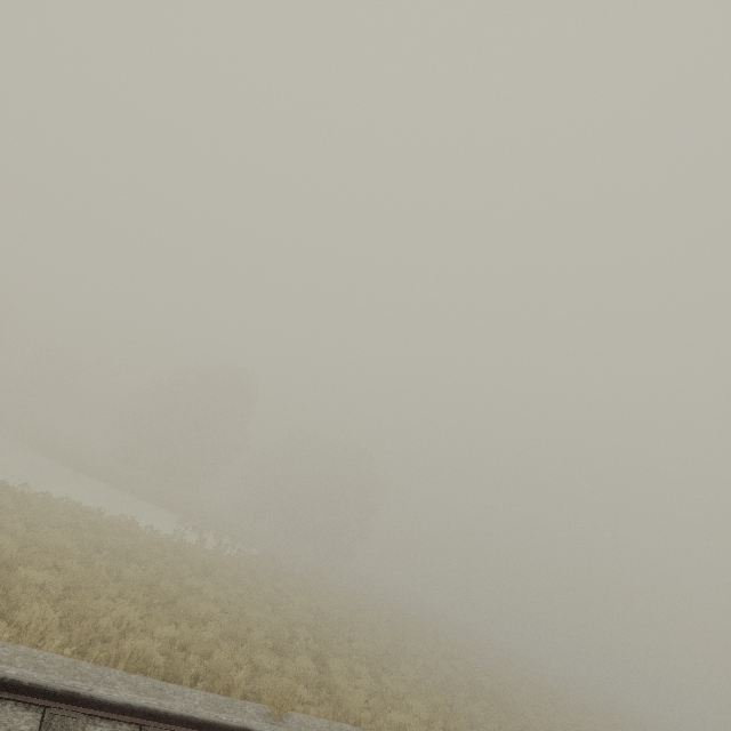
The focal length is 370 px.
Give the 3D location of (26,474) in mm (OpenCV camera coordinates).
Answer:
(-21658, 6976, 23375)

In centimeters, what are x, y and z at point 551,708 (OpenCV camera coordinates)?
(1051, 1943, 2069)

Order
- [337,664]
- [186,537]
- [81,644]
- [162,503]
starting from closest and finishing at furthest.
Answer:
[81,644]
[337,664]
[186,537]
[162,503]

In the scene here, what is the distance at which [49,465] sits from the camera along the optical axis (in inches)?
1158

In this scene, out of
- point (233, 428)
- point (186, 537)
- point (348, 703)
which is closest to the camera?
point (348, 703)

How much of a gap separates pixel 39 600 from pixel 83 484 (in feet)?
84.0

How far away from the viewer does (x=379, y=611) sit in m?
28.3

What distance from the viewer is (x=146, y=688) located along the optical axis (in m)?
6.06

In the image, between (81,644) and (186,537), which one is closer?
(81,644)

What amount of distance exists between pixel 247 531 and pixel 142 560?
107 feet

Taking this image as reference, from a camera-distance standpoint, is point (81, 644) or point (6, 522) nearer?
point (81, 644)

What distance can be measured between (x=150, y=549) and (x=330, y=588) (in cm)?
1755

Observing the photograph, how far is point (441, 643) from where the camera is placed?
26875 mm

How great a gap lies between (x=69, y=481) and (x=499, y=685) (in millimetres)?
31493

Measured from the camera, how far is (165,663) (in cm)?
746

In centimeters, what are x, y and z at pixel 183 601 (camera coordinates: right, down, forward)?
(-550, 712, 1104)

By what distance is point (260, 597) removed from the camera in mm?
15641

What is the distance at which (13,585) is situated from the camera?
7.74 metres

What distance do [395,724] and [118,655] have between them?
725cm

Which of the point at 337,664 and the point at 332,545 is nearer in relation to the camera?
the point at 337,664
